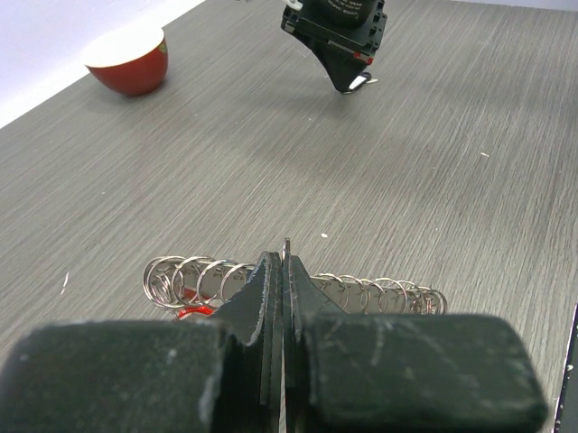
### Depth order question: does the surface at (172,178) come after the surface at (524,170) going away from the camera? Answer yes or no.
yes

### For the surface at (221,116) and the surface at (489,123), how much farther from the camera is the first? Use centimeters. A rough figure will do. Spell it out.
seven centimetres

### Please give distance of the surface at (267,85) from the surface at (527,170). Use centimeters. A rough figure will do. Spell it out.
thirty-three centimetres

